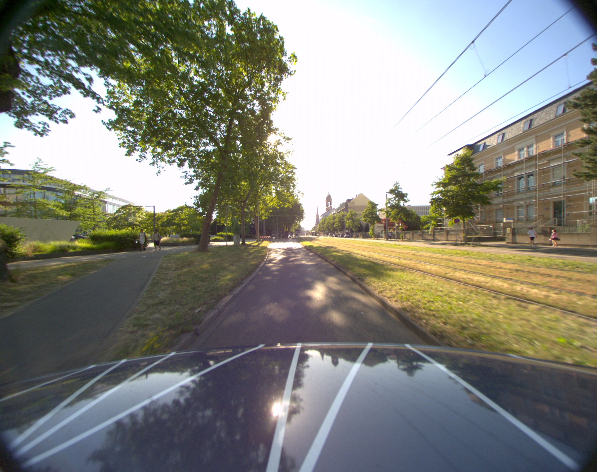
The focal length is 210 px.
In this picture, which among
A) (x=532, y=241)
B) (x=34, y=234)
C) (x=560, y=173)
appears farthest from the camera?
(x=560, y=173)

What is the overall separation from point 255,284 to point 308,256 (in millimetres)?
8401

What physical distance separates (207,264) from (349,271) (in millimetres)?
7020

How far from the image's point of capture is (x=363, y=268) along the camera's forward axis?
8.55 m

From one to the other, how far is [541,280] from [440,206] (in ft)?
73.7

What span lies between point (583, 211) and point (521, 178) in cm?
913

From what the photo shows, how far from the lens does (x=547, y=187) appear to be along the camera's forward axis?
27.3 metres

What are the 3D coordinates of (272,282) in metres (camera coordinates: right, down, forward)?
(-0.99, 1.60, 7.62)

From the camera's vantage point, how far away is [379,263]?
393 inches

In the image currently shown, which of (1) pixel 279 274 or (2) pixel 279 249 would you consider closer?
(1) pixel 279 274

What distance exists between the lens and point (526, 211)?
3004 cm

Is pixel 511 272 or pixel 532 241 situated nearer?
pixel 511 272

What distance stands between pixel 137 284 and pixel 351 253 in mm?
11849

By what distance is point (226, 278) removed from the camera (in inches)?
295

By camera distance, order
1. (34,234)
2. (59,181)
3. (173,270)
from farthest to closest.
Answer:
(59,181) → (34,234) → (173,270)

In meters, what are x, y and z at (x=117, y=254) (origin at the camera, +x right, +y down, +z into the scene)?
(-13.29, 1.17, 15.31)

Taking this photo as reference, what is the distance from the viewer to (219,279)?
24.4 feet

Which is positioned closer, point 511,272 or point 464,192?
point 511,272

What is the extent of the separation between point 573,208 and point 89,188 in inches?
2951

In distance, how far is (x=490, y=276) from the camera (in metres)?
6.75

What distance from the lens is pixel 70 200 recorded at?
1317 inches

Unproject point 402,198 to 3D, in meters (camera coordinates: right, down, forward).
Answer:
(18.58, -7.26, 37.83)

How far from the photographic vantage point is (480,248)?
2145 centimetres
